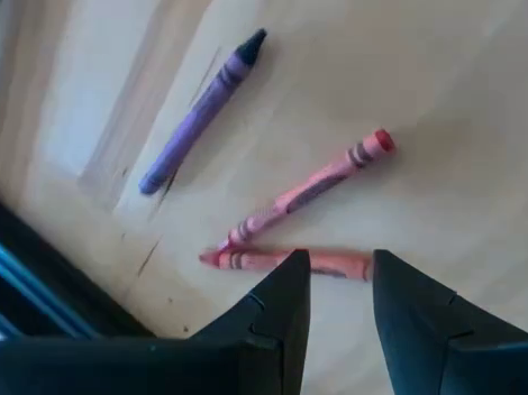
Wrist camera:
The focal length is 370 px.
By how much should the gripper move forward to bring its tips level with the purple crayon at (199, 112)? A rough figure will do. -> ~6 cm
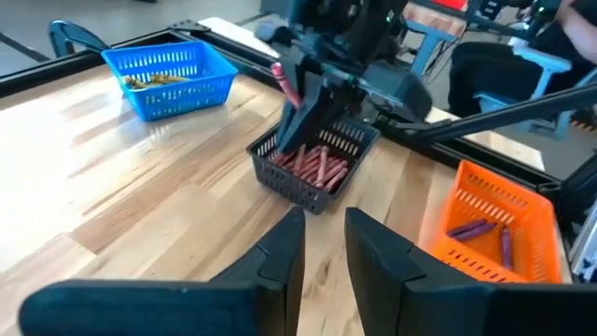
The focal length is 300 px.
By how much should the gripper move forward to bring its tips level with the crayon at (277, 75)? A rough figure will do. -> ~18 cm
